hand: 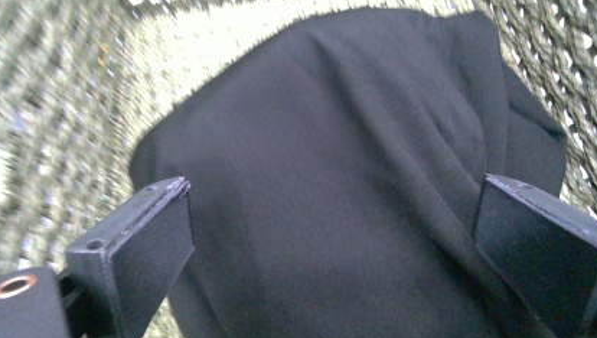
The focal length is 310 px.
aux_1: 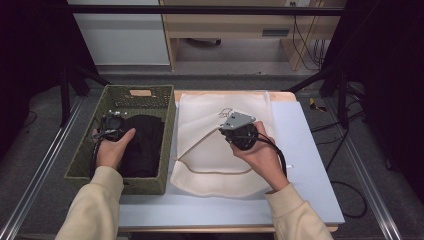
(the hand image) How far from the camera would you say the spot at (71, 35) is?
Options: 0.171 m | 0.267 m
0.171 m
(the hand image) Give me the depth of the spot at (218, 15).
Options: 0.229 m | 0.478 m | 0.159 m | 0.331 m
0.229 m
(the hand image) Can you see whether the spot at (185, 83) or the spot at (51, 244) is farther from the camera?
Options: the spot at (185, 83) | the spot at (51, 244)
the spot at (185, 83)
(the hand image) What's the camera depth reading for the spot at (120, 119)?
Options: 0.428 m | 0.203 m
0.203 m
